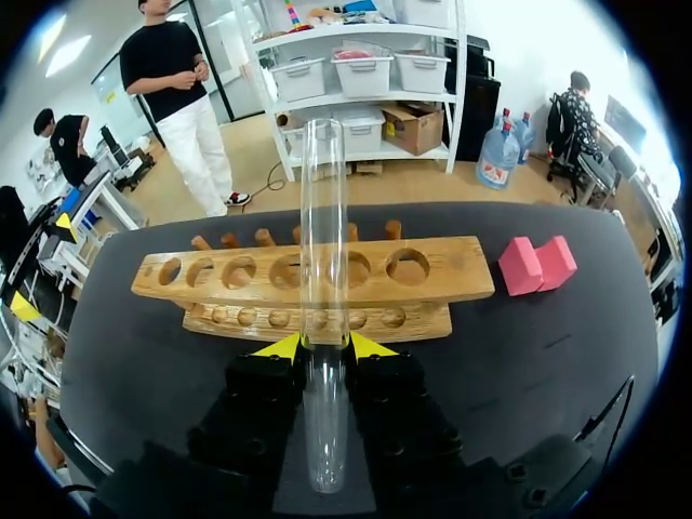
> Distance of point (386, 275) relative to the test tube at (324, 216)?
The straight-line distance between the test tube at (324, 216) and point (386, 275) is 40 millimeters.
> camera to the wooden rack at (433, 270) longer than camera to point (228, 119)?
no
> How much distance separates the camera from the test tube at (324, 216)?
In this image, the depth of the test tube at (324, 216) is roughly 96 millimeters.
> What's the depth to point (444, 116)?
The estimated depth of point (444, 116) from the camera is 1222 millimeters.
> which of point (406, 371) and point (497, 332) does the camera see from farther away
Between point (406, 371) and point (497, 332), the one lying at greater depth is point (497, 332).
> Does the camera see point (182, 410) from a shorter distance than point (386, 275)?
no
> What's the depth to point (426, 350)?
Point (426, 350) has a depth from the camera of 156 millimeters.
